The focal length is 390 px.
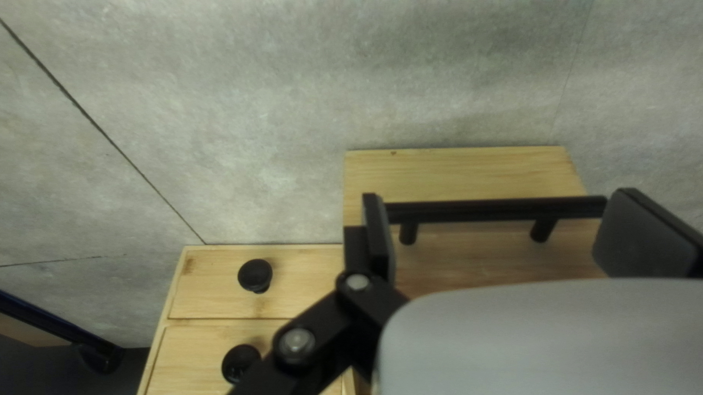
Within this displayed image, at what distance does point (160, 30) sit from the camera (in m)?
0.218

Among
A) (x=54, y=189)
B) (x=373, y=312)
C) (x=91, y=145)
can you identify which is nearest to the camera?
(x=373, y=312)

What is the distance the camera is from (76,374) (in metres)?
0.716

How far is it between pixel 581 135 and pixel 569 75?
57mm

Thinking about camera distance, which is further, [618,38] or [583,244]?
[583,244]

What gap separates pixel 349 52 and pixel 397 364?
192 mm

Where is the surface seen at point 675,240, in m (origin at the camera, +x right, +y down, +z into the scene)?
(0.097, 0.012, 0.117)

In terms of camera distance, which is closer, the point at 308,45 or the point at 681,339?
the point at 681,339

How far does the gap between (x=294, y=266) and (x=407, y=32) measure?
0.827ft

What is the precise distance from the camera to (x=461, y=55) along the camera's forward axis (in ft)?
0.736

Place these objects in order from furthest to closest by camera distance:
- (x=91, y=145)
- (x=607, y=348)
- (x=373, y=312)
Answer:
(x=91, y=145), (x=373, y=312), (x=607, y=348)

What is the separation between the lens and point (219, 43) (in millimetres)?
223

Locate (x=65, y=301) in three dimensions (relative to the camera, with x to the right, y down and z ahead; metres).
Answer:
(-0.417, 0.149, 0.579)

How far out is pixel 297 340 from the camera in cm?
9.4

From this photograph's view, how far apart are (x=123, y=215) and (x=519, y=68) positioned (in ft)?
1.176

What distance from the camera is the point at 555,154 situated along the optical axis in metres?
0.275

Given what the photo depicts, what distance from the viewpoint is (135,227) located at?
15.56 inches

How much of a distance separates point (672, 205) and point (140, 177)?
1.468 feet

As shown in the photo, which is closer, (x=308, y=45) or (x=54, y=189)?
(x=308, y=45)

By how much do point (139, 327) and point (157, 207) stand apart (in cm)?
41.5

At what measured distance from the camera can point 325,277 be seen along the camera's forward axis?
0.382 meters

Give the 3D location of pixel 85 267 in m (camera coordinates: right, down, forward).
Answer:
(-0.319, 0.082, 0.478)

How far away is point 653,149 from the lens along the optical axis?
0.920ft
